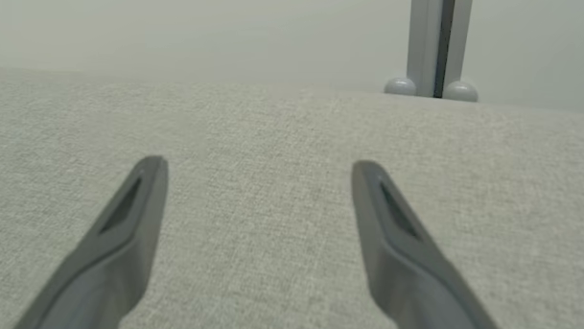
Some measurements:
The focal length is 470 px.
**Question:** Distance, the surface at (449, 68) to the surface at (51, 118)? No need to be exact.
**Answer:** 0.45 m

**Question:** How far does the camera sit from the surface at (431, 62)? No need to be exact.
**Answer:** 0.57 m

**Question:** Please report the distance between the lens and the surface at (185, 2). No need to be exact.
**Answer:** 0.63 m

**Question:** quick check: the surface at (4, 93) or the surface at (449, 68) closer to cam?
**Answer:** The surface at (4, 93)

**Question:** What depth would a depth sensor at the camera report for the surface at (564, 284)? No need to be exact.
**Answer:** 0.17 m

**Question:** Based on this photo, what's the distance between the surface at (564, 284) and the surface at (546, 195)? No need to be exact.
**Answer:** 0.05 m

